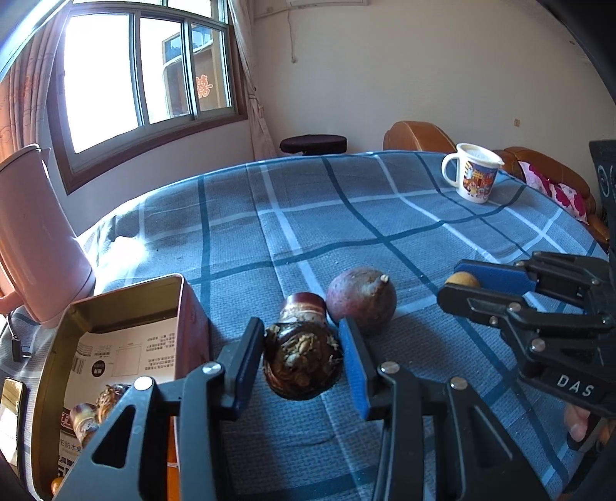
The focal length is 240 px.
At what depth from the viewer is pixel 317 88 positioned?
186.7 cm

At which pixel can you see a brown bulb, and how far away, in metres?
[302, 363], 0.099 metres

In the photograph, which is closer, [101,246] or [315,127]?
[101,246]

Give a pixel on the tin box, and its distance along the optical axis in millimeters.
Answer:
[126, 300], 166 millimeters

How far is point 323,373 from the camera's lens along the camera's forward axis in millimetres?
102

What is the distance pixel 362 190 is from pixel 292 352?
12.42 inches

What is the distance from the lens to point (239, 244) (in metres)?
0.277

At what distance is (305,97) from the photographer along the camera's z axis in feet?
6.411

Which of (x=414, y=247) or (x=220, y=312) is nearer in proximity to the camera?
(x=220, y=312)

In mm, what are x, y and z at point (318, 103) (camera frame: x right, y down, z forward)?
(170, -1608, 1973)

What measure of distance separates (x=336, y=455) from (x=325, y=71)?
2586mm

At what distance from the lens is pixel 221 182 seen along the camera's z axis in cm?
33.5

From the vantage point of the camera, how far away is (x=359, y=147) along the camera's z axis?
2182 millimetres

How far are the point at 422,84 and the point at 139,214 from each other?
2533 mm

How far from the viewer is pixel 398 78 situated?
1.596 meters

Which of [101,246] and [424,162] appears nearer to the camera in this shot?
[101,246]

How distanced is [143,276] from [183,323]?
154 millimetres

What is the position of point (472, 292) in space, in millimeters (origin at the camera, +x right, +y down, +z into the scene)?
(88, 15, 98)

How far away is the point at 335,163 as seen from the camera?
367 millimetres
